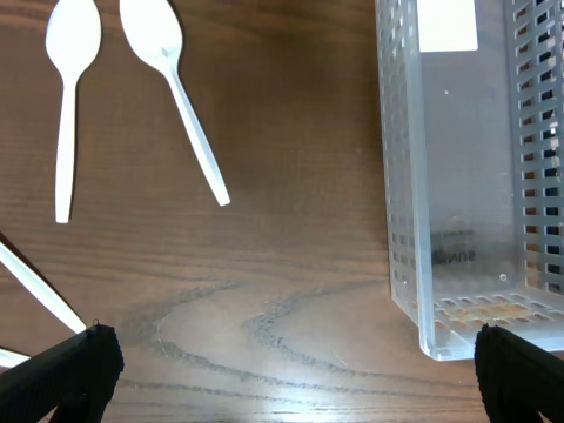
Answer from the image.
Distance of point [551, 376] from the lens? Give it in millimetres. Roughly 65 millimetres from the viewpoint.
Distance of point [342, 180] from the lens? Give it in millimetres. Roughly 292 millimetres from the viewpoint.
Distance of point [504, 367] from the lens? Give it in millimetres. Roughly 80 millimetres from the viewpoint.
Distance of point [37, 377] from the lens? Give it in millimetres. Roughly 69 millimetres from the viewpoint.
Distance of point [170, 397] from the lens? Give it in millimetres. Roughly 286 millimetres from the viewpoint.
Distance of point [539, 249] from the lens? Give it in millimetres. Roughly 282 millimetres from the viewpoint.
